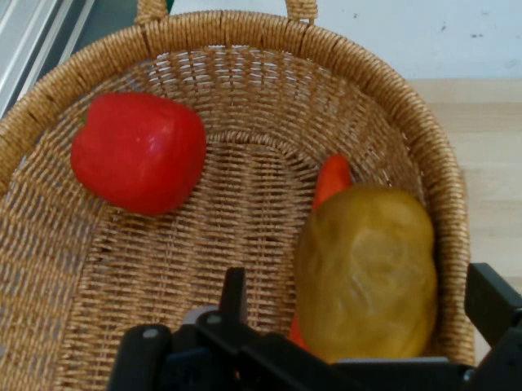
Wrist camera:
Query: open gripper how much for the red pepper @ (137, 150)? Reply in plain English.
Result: About 7.4 cm.
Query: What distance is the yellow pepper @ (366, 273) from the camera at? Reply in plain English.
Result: It's about 21.5 cm away.
